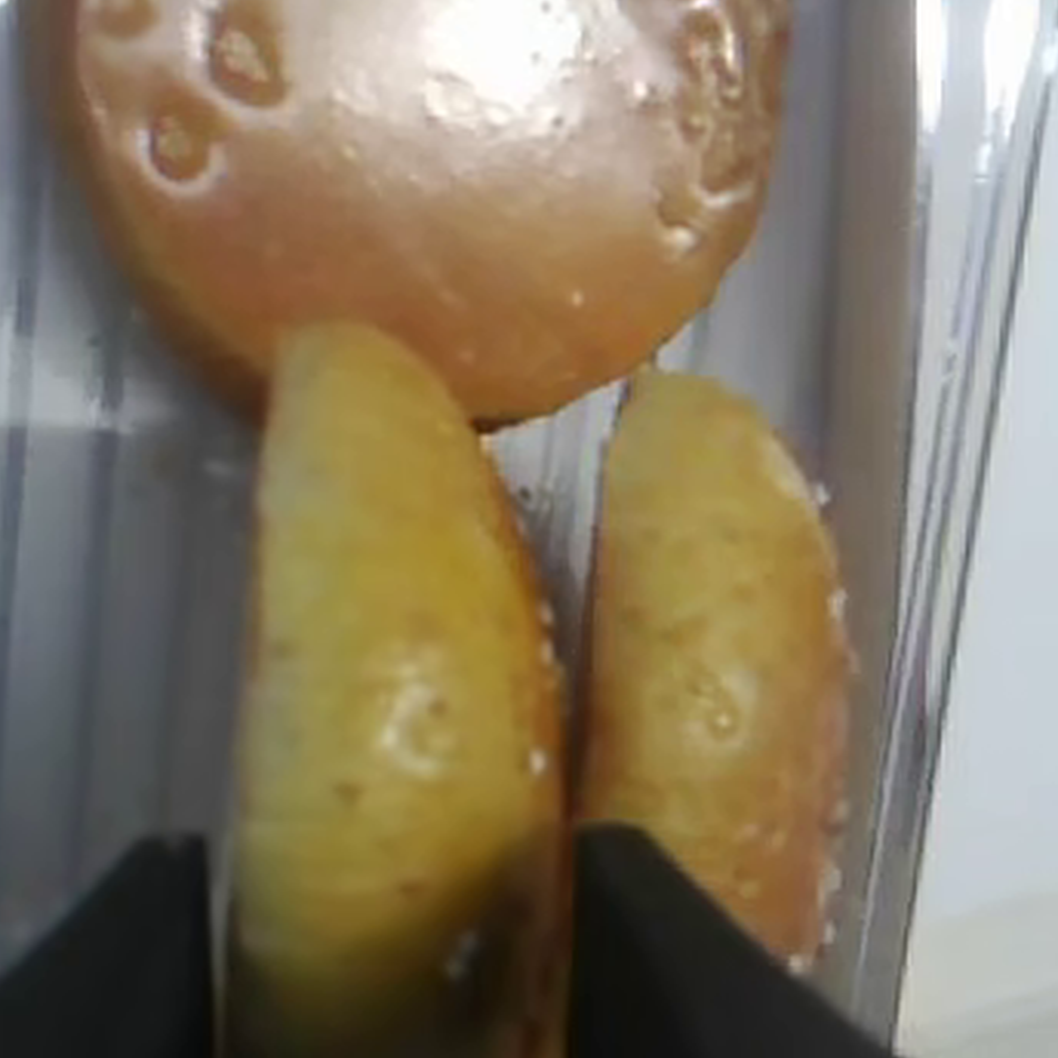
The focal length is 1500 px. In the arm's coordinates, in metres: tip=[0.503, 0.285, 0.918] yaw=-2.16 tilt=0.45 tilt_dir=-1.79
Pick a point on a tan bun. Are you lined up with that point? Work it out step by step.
Tan bun: pixel (509, 173)
Spot straight below the gripper: (392, 996)
Gap right in the image ≈ 0.042 m
Gap up in the image ≈ 0.069 m
Image right, in the arm's axes = (cos(yaw), sin(yaw)) = (cos(-2.16), sin(-2.16)) = (-0.556, -0.831)
Image up, in the arm's axes = (-sin(yaw), cos(yaw)) = (0.831, -0.556)
Move = gap right · image right + gap up · image up = 0.042 · (-0.556, -0.831) + 0.069 · (0.831, -0.556) = (0.034, -0.073) m
Target = tip + move = (0.503, 0.285) + (0.034, -0.073) = (0.537, 0.212) m
Length of the move = √(0.034² + (-0.073)²) = 0.081 m
Lined up (within 0.02 m)? 0.081 ≥ 0.02, so no
